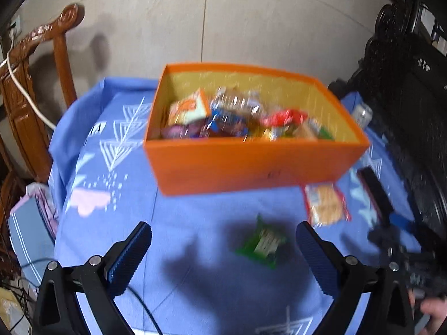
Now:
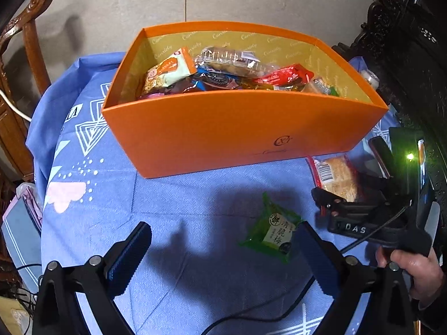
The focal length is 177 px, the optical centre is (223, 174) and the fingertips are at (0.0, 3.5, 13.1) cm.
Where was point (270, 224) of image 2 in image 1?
[261, 236]
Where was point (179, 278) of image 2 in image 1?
[186, 277]
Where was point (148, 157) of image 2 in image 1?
[169, 180]
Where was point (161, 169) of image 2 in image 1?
[179, 189]
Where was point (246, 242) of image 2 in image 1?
[242, 250]
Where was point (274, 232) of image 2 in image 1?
[264, 243]
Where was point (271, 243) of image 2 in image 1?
[260, 252]
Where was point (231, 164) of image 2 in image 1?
[235, 189]
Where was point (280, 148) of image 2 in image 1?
[276, 178]
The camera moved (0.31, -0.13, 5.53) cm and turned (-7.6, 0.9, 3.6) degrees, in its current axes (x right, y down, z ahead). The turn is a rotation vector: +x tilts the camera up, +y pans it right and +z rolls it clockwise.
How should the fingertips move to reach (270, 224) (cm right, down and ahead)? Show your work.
In image 1: (261, 236)
Lens distortion: too large to triangulate
Depth ≈ 15.9 cm
Right of the camera ≈ 4.5 cm
Down from the camera ≈ 4.8 cm
Offset = (right, down, depth) - fingertips = (4.5, 4.8, 15.9) - (0.0, 3.5, 13.1) = (4.5, 1.3, 2.8) cm
Would closing now pinch that exact spot? no
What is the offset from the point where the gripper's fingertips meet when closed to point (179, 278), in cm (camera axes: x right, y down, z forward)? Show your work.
In image 1: (186, 277)
Lens distortion: large, but it mostly cancels out here
With the camera's turn undone = (186, 277) rotated by (7.6, -0.9, -3.6) degrees = (191, 250)
Parallax in y = 250 - 278 = -28 px
Pixels from centre = 250 - 174 = 76 px
Depth = (focal length * move down - pixels from centre * move ahead) / parallax = (177 * (-0.13) - 76 * 5.53) / (-28) = (-23.01 - 420.28) / (-28) = -443.29 / (-28) = 15.8 cm
Right of the camera ≈ -4.6 cm
Down from the camera ≈ 10.9 cm
Offset = (right, down, depth) - fingertips = (-4.6, 10.9, 15.8) - (0.0, 3.5, 13.1) = (-4.6, 7.4, 2.7) cm
Would closing now pinch that exact spot? no
